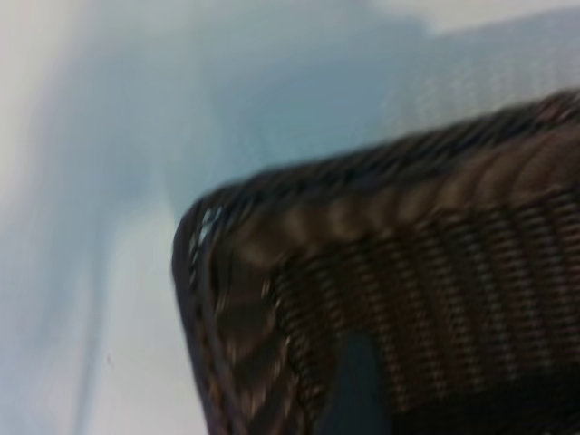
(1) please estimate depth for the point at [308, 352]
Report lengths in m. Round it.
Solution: 0.24 m
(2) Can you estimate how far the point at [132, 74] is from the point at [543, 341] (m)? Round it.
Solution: 0.25 m
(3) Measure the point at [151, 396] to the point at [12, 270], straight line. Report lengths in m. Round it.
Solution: 0.09 m
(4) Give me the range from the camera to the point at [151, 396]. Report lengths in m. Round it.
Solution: 0.23 m
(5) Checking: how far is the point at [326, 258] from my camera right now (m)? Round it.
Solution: 0.24 m
